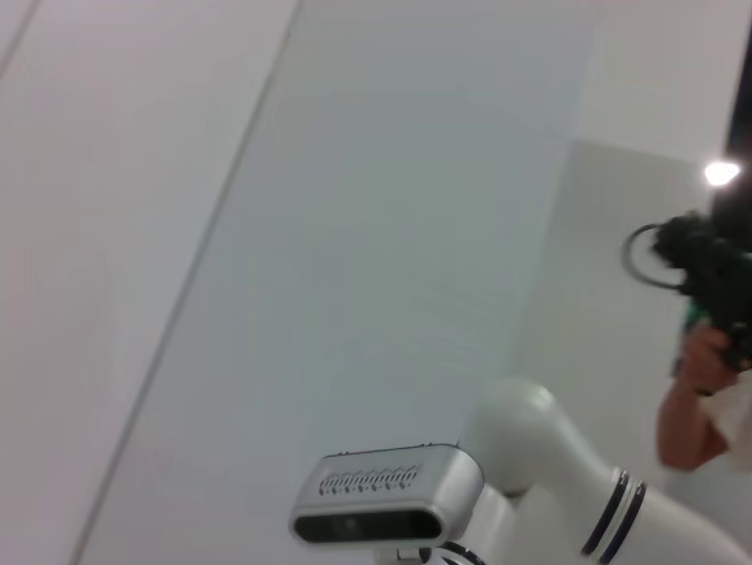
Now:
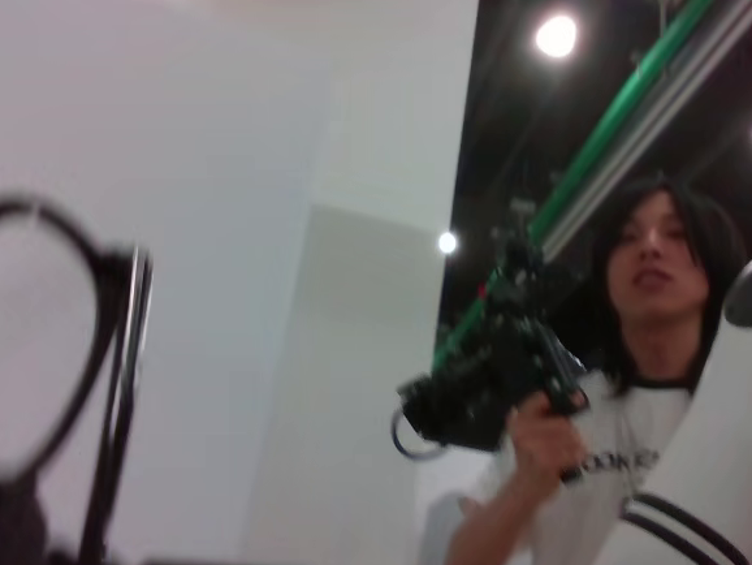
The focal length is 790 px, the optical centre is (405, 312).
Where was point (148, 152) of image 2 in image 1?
[424, 101]
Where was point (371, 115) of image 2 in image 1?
[641, 43]
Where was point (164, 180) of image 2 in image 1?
[436, 125]
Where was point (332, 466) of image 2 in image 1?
[579, 393]
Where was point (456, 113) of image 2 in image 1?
[735, 36]
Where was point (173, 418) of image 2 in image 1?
[436, 333]
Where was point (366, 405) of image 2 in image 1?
[616, 338]
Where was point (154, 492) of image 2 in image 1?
[419, 392]
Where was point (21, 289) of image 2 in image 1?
[322, 219]
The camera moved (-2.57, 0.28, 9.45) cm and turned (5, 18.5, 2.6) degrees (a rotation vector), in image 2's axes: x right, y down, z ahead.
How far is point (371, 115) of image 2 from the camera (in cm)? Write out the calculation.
Same point in image 1: (641, 43)
Lens distortion: small
Corrected for the turn = (641, 43) rotated by (-5, -18.5, -2.6) degrees = (367, 123)
Parallax in y = 123 - 115 = 8 px, too small to triangulate
Depth: about 213.2 cm
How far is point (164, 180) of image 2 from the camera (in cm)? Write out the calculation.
Same point in image 1: (436, 125)
Lens distortion: small
Corrected for the turn = (436, 125) rotated by (-5, -18.5, -2.6) degrees = (169, 195)
Parallax in y = 195 - 180 = 15 px
Pixels from centre = 195 - 312 = -117 px
Depth = (focal length * move down - pixels from centre * move ahead) / parallax = (790 * 0.28 - (-117) * 9.45) / 15 = (221.2 - (-1105.65)) / 15 = 1326.85 / 15 = 88.5 cm
